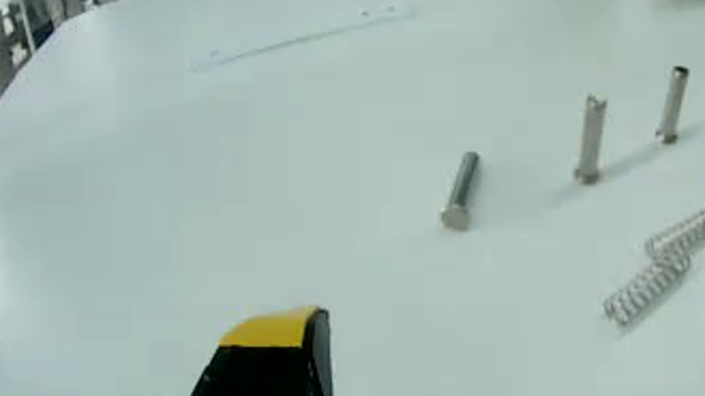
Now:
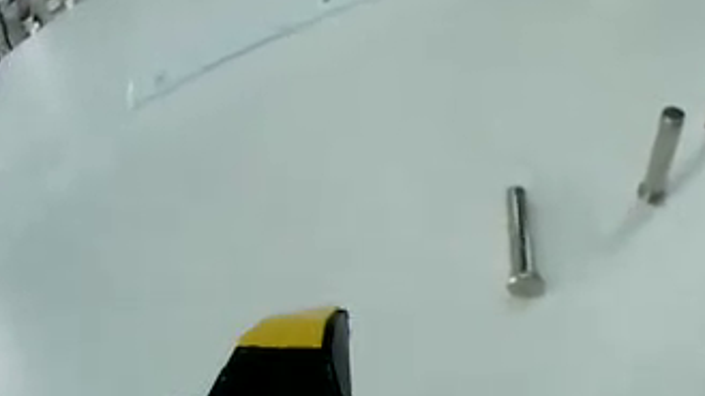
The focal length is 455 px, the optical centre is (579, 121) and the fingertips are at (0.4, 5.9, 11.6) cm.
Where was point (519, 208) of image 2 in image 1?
[470, 167]
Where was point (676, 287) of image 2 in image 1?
[582, 244]
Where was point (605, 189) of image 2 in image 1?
[552, 169]
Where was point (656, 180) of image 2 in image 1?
[589, 165]
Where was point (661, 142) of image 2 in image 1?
[589, 130]
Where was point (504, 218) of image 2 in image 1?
[457, 175]
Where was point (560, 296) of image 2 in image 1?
[482, 234]
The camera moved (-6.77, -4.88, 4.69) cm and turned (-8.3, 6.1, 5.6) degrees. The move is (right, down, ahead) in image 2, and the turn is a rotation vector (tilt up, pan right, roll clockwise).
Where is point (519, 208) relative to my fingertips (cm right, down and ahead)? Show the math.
In image 1: (470, 167)
Lens distortion: small
Corrected for the turn = (470, 167) rotated by (8.3, -6.1, -5.6) degrees = (420, 114)
Disparity in x = 420 - 519 = -99 px
Pixels from centre = 420 - 579 = -159 px
Depth = (focal length · move right - pixels from centre · move ahead) / disparity = (455 · (-6.77) - (-159) · 4.69) / (-99) = (-3080.35 - (-745.71)) / (-99) = -2334.64 / (-99) = 23.6 cm
Right of the camera = (x - centre x) · depth / focal length = (519 - 579) · 23.6 / 455 = -3.1 cm
Down from the camera = (y - centre y) · depth / focal length = (208 - 121) · 23.6 / 455 = 4.5 cm
From the fingertips = (right, down, depth) - fingertips = (-3.1, 4.5, 23.6) - (0.4, 5.9, 11.6) = (-3.5, -1.4, 12.0) cm
Would closing now pinch that exact spot? no
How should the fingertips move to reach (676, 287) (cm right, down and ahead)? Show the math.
In image 1: (582, 244)
Lens distortion: small
Corrected for the turn = (582, 244) rotated by (8.3, -6.1, -5.6) degrees = (543, 177)
Disparity in x = 543 - 676 = -133 px
Pixels from centre = 543 - 579 = -36 px
Depth = (focal length · move right - pixels from centre · move ahead) / disparity = (455 · (-6.77) - (-36) · 4.69) / (-133) = (-3080.35 - (-168.84)) / (-133) = -2911.51 / (-133) = 21.9 cm
Right of the camera ≈ 5.0 cm
Down from the camera ≈ 8.6 cm
From the fingertips = (right, down, depth) - fingertips = (5.0, 8.6, 21.9) - (0.4, 5.9, 11.6) = (4.6, 2.7, 10.3) cm
Would closing now pinch that exact spot? no
